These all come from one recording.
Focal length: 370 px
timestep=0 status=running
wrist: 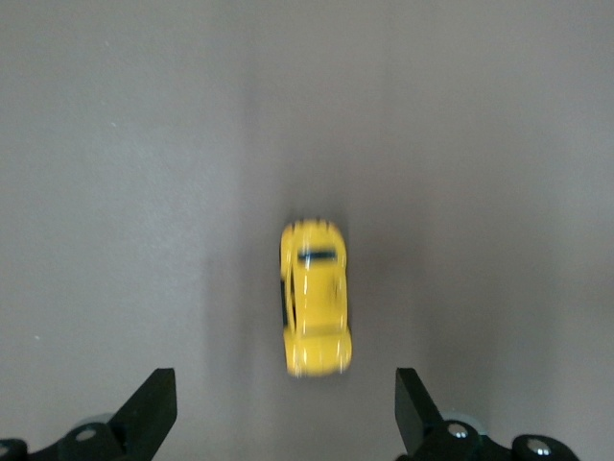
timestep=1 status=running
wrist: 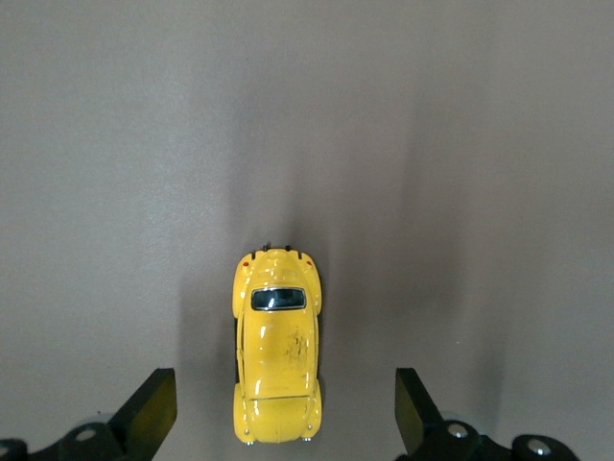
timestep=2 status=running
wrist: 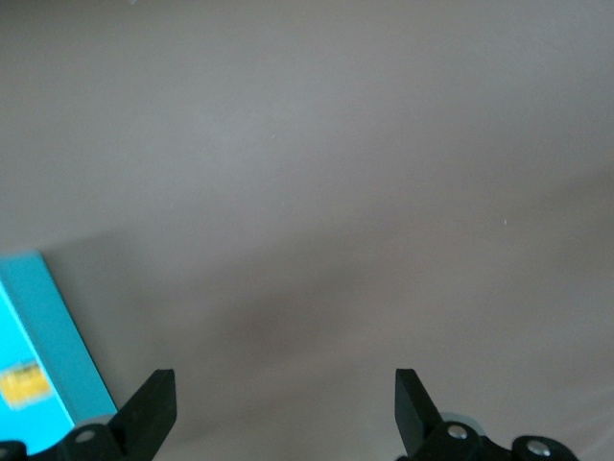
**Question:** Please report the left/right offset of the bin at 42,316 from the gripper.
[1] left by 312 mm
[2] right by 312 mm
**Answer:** [1]

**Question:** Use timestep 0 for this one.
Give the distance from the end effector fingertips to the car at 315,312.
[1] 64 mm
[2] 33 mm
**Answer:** [1]

